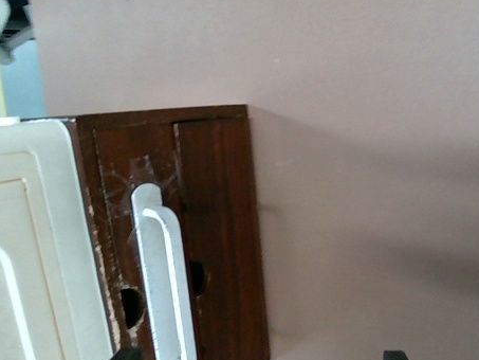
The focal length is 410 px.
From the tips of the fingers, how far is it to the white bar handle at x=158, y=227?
23.8 cm

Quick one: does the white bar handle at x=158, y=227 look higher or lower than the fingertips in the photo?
higher

